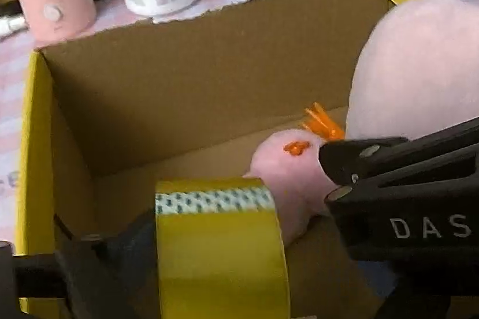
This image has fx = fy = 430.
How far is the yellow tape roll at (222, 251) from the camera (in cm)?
12.4
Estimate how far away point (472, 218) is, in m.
0.078
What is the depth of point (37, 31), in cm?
44.9
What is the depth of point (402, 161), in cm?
11.0
